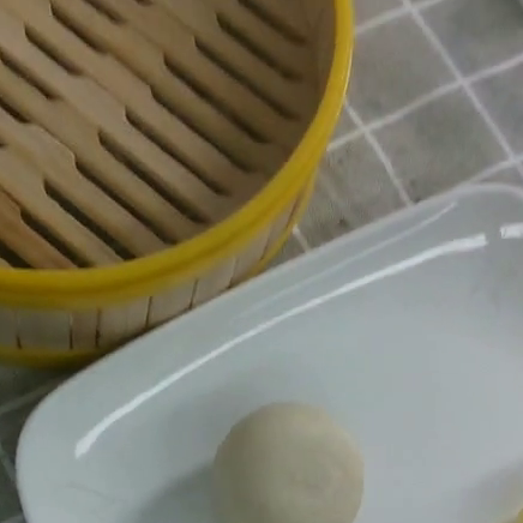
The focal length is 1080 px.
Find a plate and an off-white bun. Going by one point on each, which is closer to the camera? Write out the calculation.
Plate: at (443, 328), depth ≈ 43.6 cm
Off-white bun: at (288, 469), depth ≈ 36.1 cm
Comparison: 36.1 < 43.6
Closer to the camera: off-white bun
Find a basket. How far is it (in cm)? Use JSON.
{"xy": [37, 133], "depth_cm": 40.3}
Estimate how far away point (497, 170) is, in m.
0.476
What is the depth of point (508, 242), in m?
0.460
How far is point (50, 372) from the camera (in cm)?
41.7
